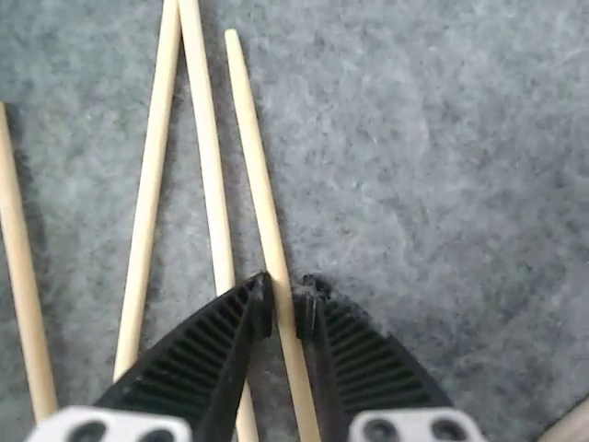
front-most of the surface at (433, 324), the surface at (243, 336) - the surface at (243, 336)
the surface at (371, 109) z-depth - 134mm
the surface at (410, 317) to the surface at (47, 364) straight line - 115mm
measured distance the surface at (371, 109) to the surface at (433, 324) - 72mm
